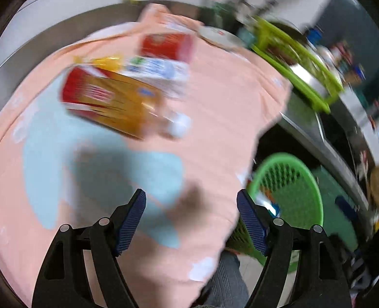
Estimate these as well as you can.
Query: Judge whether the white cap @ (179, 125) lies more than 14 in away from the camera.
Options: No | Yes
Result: No
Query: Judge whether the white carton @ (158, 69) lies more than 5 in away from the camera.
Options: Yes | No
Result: Yes
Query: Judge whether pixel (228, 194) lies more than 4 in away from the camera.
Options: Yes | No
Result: Yes
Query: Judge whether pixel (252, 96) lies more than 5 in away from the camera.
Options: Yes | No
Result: Yes
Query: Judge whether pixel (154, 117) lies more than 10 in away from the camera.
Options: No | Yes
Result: No
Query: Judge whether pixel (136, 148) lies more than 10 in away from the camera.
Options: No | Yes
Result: No
